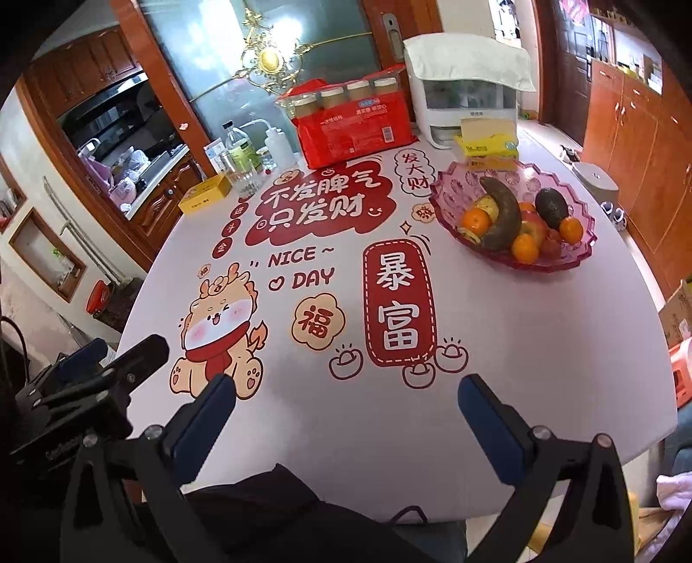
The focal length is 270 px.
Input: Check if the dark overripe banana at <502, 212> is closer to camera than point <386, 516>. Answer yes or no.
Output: no
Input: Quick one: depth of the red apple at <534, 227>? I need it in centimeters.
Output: 29.5 centimeters
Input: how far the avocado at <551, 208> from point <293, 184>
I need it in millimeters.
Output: 578 millimeters
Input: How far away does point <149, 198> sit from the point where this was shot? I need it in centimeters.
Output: 124.6 centimeters
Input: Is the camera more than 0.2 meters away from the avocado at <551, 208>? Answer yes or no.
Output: yes
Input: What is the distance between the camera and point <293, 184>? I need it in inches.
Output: 24.6 inches
